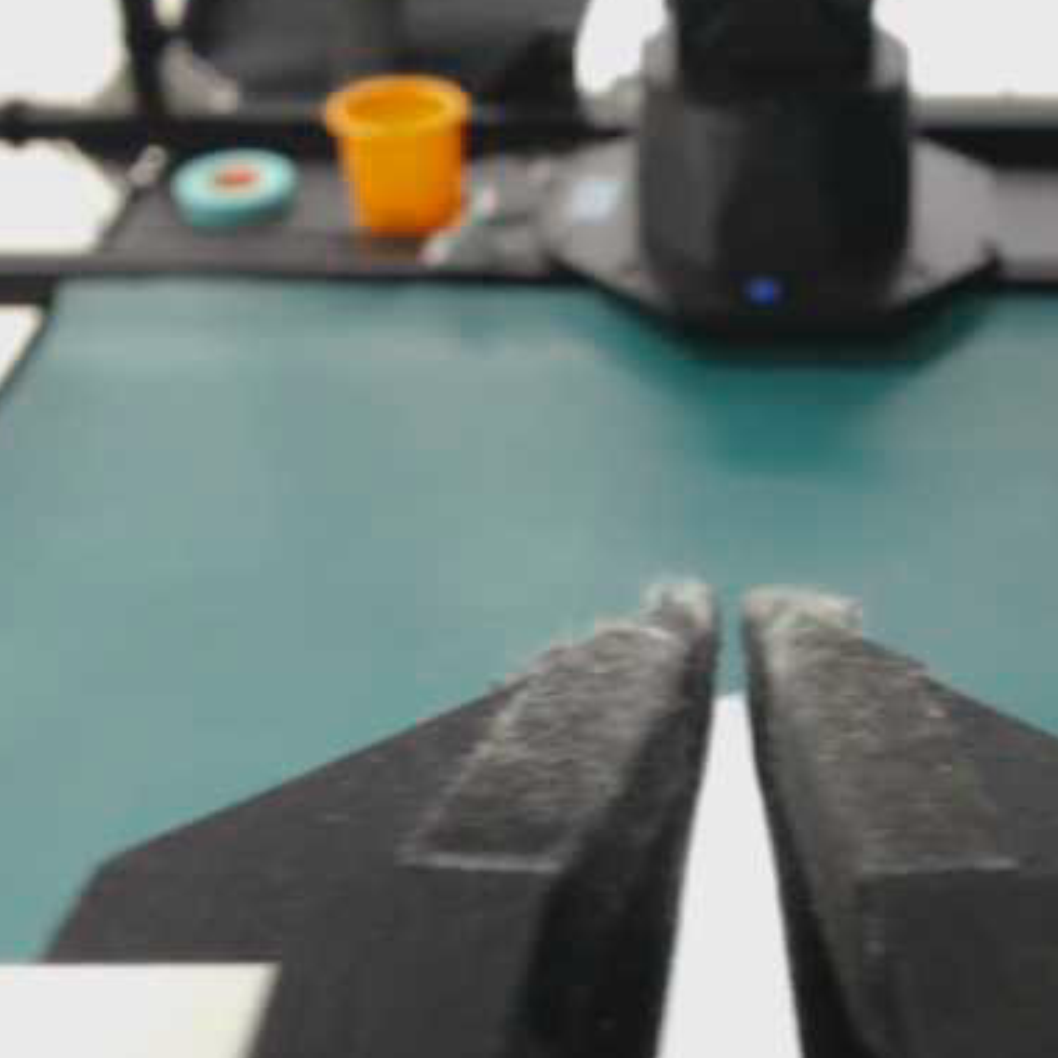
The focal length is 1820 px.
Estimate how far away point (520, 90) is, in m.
1.078
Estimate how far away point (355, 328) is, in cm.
80.4
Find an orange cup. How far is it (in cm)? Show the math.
Pixel: (397, 127)
Edge pixels: (339, 156), (462, 156)
Span in pixels = 462 - 339 = 123 px
Real span: about 5.9 cm
Distance = focal length * real span / span in pixels = 1820 * 5.9 / 123 = 87.3 cm
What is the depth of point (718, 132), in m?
0.775
